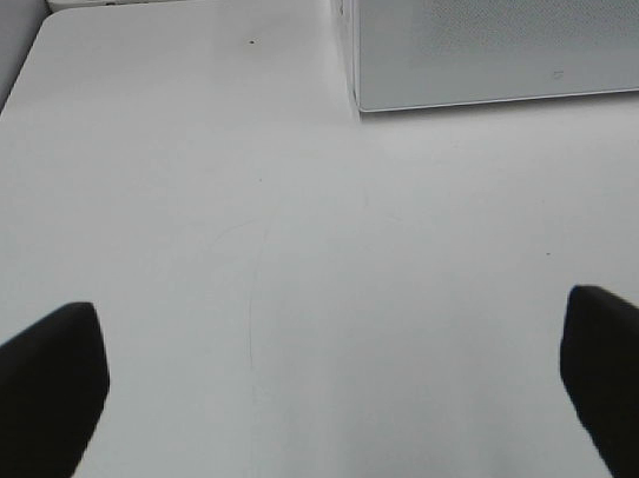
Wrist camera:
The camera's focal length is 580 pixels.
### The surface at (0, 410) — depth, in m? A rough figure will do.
0.09 metres

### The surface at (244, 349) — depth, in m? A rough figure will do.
0.41 metres

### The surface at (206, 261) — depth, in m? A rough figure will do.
0.46 metres

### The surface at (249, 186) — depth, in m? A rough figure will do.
0.50 metres

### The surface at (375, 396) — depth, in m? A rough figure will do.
0.38 metres

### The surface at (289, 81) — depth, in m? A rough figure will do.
0.59 metres

